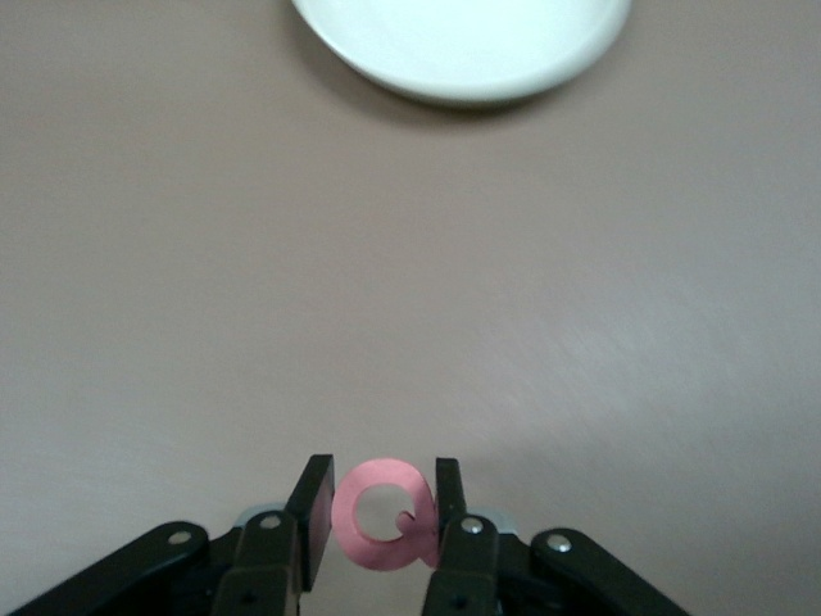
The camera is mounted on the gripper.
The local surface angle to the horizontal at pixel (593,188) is 0°.
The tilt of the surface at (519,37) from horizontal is 6°.
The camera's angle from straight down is 18°.
